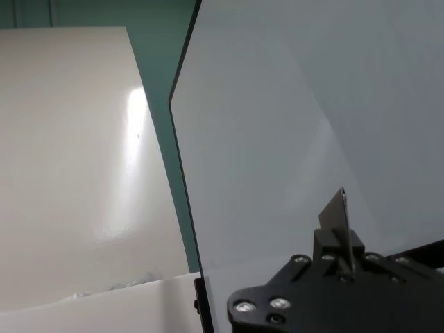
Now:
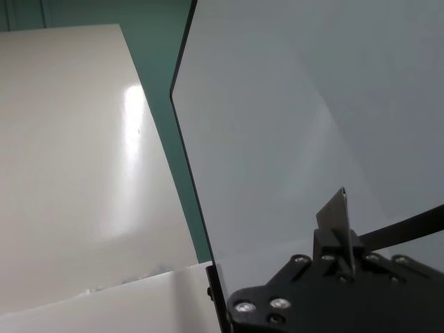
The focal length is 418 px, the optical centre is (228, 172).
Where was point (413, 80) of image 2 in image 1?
[402, 111]
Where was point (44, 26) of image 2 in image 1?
[51, 25]
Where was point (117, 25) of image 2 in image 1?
[124, 28]
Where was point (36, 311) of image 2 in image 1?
[21, 313]
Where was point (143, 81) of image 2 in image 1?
[146, 85]
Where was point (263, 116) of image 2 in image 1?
[256, 133]
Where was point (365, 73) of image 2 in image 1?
[356, 99]
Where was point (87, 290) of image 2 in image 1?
[74, 294]
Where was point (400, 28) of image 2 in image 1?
[392, 56]
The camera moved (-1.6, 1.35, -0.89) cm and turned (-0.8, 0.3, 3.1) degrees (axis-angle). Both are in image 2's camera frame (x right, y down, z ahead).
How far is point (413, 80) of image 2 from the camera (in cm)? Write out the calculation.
In image 1: (402, 111)
Lens distortion: small
Without the rotation = (402, 111) rotated by (0.8, -0.3, -3.1) degrees = (396, 96)
Disparity in x = 396 - 413 = -17 px
Pixels from centre = 396 - 228 = 168 px
Depth = (focal length * move right - pixels from centre * move ahead) / disparity = (418 * (-1.6) - 168 * (-0.89)) / (-17) = (-668.8 - (-149.52)) / (-17) = -519.28 / (-17) = 30.5 cm
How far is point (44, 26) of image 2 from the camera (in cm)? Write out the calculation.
In image 1: (51, 25)
Lens distortion: small
Without the rotation = (51, 25) rotated by (0.8, -0.3, -3.1) degrees = (40, 28)
Disparity in x = 40 - 44 = -4 px, too small to triangulate
Depth ~ 170.6 cm
